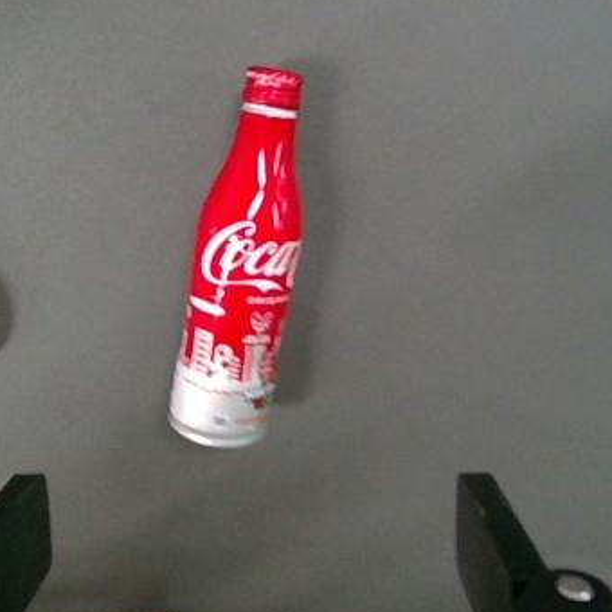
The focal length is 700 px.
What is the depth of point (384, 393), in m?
0.388
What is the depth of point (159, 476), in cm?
39.7
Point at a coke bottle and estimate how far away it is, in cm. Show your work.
Position in the image: (247, 252)
Opposite edges: (215, 444), (275, 69)
Apparent span = √((275 - 215)² + (444 - 69)²) = 380 px
Real span ≈ 18.4 cm
Distance = focal length · real span / apparent span = 700 · 18.4 / 380 = 33.9 cm
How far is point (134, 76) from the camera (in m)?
0.351
